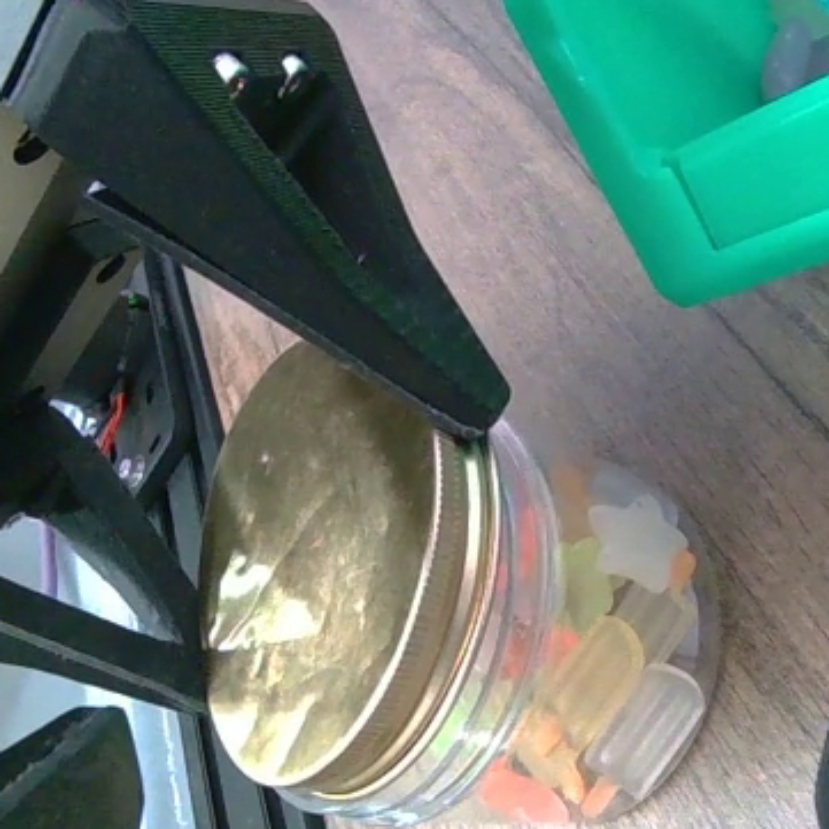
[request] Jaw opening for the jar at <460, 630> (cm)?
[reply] I'd estimate 6.9 centimetres.
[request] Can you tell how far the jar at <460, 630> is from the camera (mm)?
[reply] It's about 134 millimetres away.
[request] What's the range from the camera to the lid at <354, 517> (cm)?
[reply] 15.0 centimetres, roughly.
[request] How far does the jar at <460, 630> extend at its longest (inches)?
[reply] Somewhere around 4.1 inches.
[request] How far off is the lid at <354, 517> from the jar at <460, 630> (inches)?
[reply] Best guess: 1.1 inches.
